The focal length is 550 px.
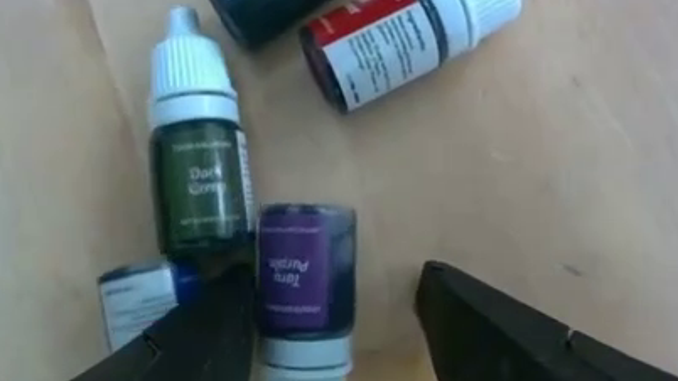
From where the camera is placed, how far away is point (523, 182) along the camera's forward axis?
0.366 feet

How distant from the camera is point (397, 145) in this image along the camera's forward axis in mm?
112

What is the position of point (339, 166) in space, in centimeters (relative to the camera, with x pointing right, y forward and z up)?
(0.0, 11.2, 0.5)

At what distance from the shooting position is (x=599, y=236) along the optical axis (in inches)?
4.34

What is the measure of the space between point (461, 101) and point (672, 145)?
0.042 meters

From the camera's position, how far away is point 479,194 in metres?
0.111

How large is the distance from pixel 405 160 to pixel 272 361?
1.85 inches

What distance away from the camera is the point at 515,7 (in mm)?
105

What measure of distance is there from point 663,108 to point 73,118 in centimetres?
12.1

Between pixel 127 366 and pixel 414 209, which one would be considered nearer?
pixel 127 366

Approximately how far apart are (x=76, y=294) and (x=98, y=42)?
5.4 centimetres

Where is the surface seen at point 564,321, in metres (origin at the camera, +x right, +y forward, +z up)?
(0.043, 0.109, -0.025)

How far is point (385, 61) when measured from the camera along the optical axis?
0.099 meters

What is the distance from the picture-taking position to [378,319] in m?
0.109

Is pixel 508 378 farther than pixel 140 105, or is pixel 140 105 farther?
pixel 140 105

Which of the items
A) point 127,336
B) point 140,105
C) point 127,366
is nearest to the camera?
point 127,366

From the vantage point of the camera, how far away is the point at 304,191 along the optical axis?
4.38 inches
